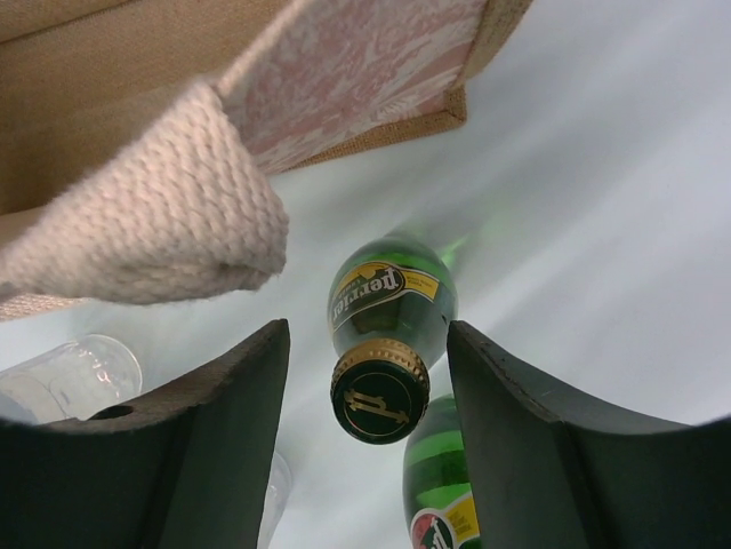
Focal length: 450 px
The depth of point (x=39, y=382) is 26 cm.
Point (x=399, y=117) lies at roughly 28 cm from the camera.
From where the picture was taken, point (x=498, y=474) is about 9 cm away.
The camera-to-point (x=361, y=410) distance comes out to 12 cm.
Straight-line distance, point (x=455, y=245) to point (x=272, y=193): 25 cm.
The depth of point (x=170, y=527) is 7 cm.
